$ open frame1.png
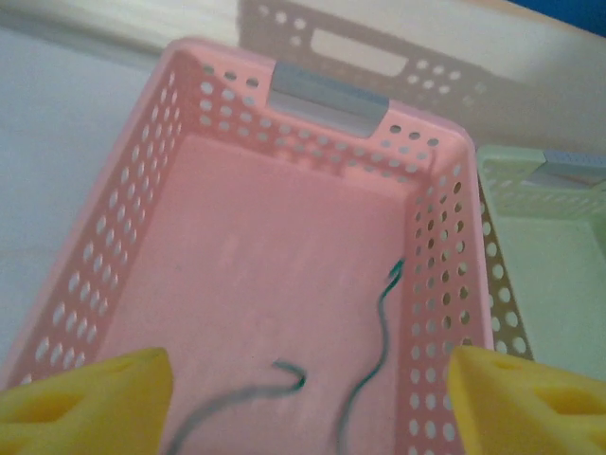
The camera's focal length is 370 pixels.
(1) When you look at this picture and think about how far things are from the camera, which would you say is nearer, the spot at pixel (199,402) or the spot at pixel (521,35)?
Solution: the spot at pixel (199,402)
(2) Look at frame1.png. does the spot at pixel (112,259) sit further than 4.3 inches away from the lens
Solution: yes
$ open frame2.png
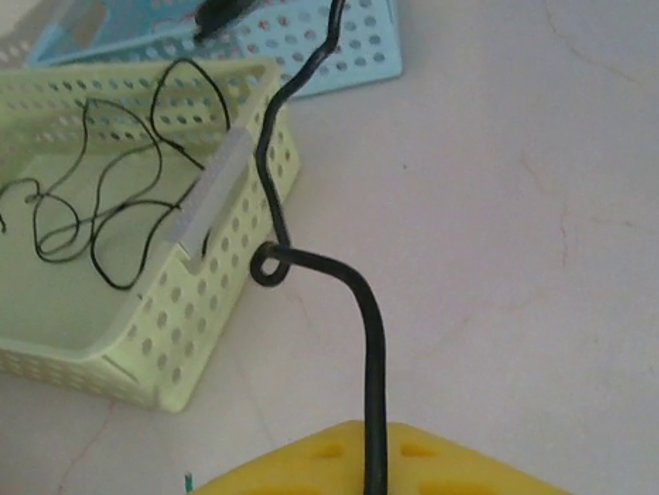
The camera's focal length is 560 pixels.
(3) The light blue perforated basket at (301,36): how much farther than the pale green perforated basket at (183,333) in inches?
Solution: 4.4 inches
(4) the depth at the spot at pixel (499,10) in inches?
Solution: 17.8 inches
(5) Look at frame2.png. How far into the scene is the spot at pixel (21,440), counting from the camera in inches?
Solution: 12.6 inches
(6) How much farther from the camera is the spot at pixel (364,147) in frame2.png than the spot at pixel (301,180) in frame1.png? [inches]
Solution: 3.7 inches
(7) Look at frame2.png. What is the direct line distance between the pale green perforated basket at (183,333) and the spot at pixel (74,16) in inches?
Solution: 13.6 inches
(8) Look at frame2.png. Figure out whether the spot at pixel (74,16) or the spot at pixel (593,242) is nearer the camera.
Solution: the spot at pixel (593,242)
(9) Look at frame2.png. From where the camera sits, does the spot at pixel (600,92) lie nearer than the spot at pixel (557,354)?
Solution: no
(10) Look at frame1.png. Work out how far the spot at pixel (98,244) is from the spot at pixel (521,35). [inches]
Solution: 12.8 inches
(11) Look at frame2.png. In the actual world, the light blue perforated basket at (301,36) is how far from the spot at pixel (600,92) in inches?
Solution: 8.3 inches
